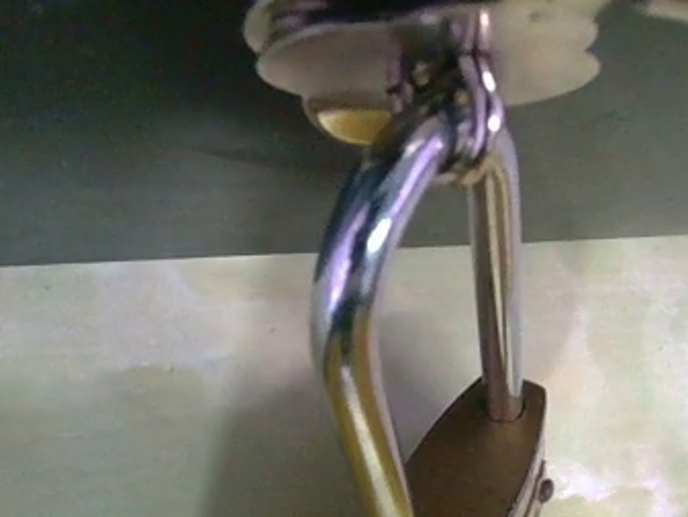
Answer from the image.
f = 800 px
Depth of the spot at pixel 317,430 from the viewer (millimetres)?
102 mm.
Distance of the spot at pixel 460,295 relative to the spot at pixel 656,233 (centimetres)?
4.3 cm.
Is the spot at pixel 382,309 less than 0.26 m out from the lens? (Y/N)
Y.
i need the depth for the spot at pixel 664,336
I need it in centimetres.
13.3 cm.
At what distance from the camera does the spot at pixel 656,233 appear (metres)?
0.136 m.
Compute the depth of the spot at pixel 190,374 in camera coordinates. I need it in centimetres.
9.7 cm.
